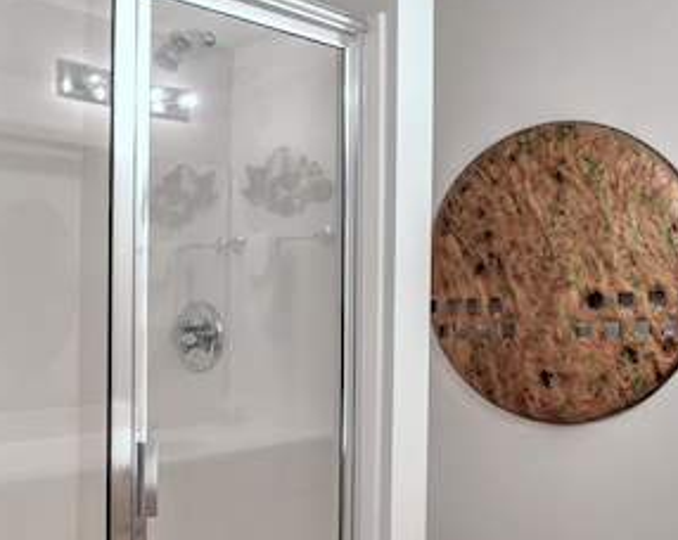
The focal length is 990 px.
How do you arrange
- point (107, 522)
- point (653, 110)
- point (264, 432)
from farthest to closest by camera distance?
point (653, 110) > point (264, 432) > point (107, 522)

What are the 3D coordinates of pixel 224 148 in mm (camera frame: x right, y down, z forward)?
(-245, -258, 2089)

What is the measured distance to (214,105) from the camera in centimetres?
206

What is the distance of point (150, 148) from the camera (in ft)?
6.19

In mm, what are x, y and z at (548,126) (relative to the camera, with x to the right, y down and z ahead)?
(666, -459, 3324)

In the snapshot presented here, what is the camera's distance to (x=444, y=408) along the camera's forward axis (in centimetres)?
353

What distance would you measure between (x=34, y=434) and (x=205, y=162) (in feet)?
2.15

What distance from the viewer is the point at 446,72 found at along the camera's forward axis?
3.58 metres

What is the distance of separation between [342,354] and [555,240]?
1198mm

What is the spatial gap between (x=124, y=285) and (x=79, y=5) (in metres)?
0.53

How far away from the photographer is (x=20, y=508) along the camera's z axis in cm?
191

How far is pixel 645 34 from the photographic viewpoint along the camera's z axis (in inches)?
124

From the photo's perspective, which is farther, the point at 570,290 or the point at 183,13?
the point at 570,290

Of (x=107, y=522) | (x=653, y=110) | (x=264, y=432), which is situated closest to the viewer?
(x=107, y=522)

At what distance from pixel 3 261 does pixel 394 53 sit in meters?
1.04

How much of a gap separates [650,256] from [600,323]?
25cm

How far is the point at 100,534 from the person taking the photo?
1820mm

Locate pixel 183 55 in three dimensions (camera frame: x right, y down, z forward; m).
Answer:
(-0.31, -0.43, 1.97)

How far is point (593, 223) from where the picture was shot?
10.5 feet

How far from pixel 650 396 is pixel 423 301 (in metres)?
1.04

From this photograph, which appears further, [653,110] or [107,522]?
[653,110]

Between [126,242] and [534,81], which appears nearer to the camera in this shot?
[126,242]

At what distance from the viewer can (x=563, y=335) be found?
128 inches
